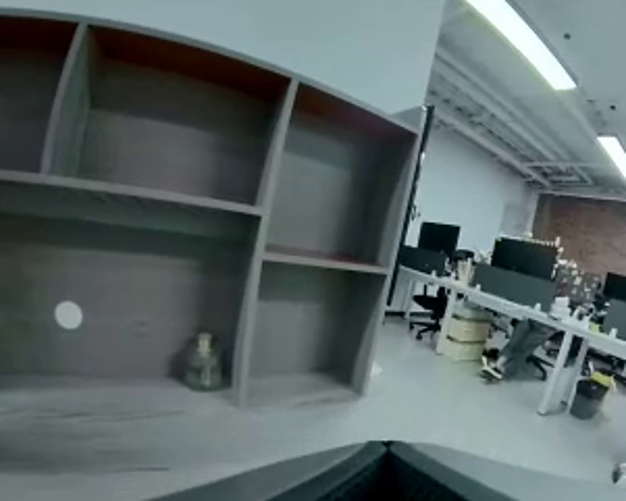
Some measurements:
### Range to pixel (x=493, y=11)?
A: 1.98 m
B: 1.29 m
B

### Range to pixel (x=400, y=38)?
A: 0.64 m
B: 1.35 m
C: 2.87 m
A

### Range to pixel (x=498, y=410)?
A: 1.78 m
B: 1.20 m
A

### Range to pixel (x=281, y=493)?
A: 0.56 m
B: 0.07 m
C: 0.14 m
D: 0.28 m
B

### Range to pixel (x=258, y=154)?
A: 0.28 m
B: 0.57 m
B

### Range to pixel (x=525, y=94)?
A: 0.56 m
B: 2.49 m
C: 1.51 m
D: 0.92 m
B

